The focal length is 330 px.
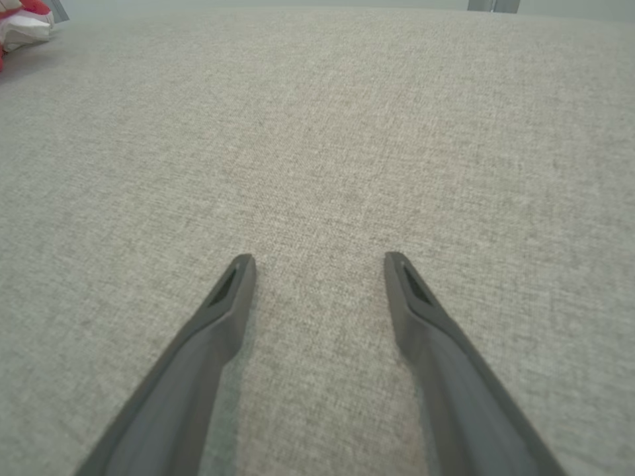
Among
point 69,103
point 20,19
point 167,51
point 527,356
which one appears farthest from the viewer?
point 20,19

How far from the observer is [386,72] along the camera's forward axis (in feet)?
0.587

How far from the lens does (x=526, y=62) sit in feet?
0.578

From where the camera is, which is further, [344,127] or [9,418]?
[344,127]

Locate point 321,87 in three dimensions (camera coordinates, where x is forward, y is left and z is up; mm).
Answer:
(175, -2, 81)

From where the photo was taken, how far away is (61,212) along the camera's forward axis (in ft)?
0.450

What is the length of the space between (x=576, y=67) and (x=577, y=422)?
0.178m

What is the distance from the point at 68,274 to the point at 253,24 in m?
0.243

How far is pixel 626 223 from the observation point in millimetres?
105

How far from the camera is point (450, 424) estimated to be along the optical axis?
0.211 ft

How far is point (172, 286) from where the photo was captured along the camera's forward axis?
4.26 inches

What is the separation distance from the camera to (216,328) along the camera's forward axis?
0.077 m

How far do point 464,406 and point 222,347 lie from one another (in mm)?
54

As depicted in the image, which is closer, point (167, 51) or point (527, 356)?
point (527, 356)

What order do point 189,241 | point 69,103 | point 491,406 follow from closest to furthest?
point 491,406, point 189,241, point 69,103

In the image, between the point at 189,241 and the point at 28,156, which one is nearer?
the point at 189,241

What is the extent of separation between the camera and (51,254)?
124 mm

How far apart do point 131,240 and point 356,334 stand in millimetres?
91

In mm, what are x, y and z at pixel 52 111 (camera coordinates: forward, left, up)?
(198, 169, 81)

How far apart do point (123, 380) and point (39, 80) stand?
271mm

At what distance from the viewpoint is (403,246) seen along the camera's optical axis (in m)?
0.107

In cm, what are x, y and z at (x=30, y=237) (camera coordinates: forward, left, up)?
(13.1, 12.1, 0.0)

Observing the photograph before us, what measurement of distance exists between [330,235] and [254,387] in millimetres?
53
